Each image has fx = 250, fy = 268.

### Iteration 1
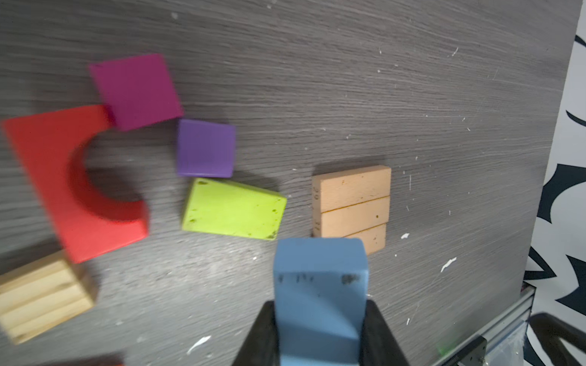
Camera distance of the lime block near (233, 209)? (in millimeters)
Maybe 163mm.
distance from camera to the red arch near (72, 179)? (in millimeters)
Depth: 118mm.
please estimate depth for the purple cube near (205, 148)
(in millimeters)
Somewhere near 147mm.

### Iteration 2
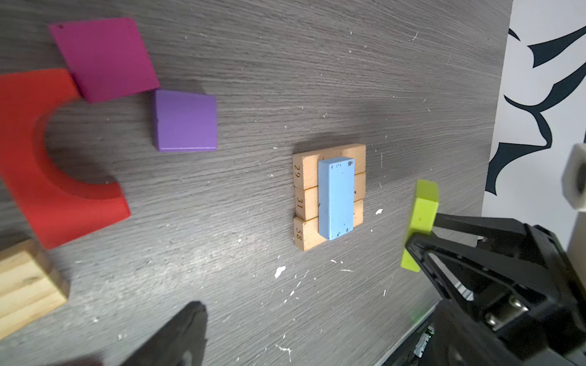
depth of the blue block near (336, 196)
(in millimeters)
200mm, roughly.
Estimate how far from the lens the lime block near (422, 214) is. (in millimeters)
169mm.
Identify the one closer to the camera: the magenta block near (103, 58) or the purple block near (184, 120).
The magenta block, I think.
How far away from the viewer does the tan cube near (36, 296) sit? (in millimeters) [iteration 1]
Around 133mm.
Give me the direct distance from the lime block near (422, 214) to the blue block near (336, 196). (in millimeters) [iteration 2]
They're about 64mm apart.

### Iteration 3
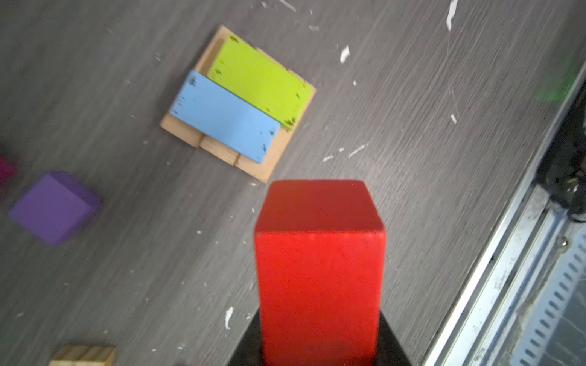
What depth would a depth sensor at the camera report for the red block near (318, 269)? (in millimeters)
It's roughly 57mm from the lens.

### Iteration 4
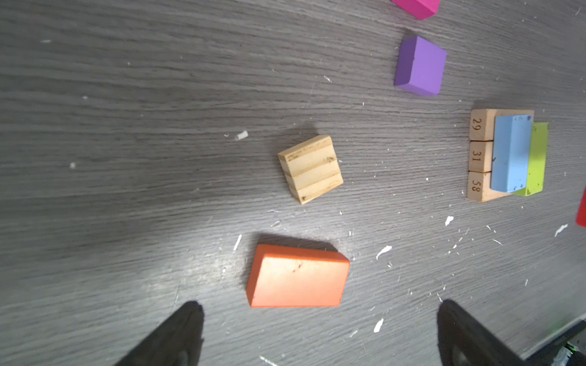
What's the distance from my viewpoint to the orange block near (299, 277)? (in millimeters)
About 153mm.
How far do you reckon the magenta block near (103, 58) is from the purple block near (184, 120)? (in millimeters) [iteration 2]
approx 39mm

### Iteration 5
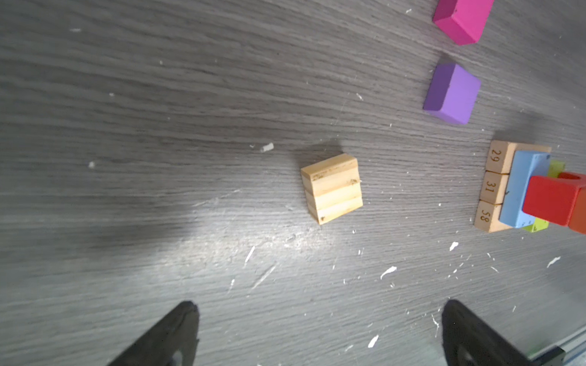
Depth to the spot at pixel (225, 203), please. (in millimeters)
The camera is 134mm from the spot at pixel (225, 203).
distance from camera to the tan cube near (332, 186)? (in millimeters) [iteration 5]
138mm or so.
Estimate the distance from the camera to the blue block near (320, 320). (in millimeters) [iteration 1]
About 81mm from the camera.
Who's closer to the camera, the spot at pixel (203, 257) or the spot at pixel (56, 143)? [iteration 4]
the spot at pixel (56, 143)
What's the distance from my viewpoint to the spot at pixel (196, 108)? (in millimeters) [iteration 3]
157mm from the camera.
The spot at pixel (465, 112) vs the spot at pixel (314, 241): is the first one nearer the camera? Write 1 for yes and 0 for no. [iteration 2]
0
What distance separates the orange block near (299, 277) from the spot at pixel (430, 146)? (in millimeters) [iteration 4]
I'd say 140mm.
